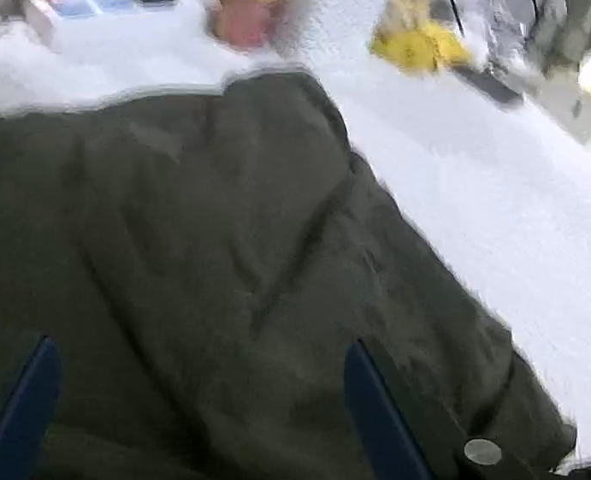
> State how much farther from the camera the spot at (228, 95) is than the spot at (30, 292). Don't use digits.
Thirteen centimetres
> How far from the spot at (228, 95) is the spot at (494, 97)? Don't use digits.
Thirty-six centimetres
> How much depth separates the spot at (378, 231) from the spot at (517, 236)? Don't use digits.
Eight centimetres
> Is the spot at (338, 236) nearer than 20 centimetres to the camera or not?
No
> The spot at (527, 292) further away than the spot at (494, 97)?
No
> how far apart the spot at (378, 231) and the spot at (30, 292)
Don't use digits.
Nineteen centimetres
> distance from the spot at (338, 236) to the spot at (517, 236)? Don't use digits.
Eighteen centimetres
